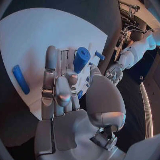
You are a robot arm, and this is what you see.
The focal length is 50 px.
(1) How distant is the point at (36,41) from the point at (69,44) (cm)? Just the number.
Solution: 7.3
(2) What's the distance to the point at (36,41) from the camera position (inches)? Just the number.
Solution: 2.5
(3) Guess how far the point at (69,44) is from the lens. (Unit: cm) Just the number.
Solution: 11.7
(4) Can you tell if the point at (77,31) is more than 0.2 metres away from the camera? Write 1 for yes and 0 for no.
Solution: 0
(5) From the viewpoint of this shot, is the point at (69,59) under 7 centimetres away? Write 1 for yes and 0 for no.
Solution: 0
